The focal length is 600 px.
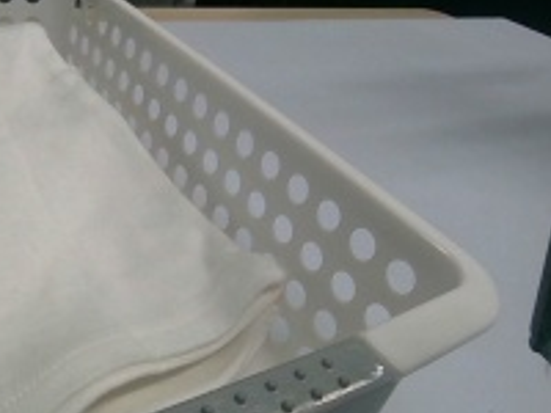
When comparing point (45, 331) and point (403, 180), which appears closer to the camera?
point (45, 331)

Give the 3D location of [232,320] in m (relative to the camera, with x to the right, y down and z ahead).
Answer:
(-0.016, 0.041, 0.217)

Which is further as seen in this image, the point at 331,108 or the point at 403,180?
the point at 331,108

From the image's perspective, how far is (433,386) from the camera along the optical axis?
22.2 centimetres

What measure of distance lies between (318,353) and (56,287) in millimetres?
131

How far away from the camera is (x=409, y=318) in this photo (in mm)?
129

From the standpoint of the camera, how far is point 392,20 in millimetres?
684

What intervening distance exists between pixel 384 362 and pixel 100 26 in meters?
0.22

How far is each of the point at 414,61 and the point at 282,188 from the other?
16.11 inches

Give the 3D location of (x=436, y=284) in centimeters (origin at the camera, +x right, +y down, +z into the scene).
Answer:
(3.8, 1.9, 15.3)

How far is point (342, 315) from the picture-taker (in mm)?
180

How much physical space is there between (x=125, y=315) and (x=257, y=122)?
83 millimetres

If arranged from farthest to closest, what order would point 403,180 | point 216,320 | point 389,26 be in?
point 389,26 > point 403,180 > point 216,320

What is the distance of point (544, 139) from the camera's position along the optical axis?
47.5cm

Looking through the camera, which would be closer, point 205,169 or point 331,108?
point 205,169

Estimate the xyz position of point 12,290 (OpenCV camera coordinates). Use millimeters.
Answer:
(-94, 30, 203)

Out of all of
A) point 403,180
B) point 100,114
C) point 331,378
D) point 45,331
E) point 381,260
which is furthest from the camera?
point 403,180

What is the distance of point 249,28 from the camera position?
1.753 feet

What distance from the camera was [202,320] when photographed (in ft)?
0.71

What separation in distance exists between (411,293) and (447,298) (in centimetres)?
2.2

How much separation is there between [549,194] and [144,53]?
10.55 inches

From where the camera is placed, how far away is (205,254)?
0.741 feet

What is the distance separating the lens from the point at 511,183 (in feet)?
1.28
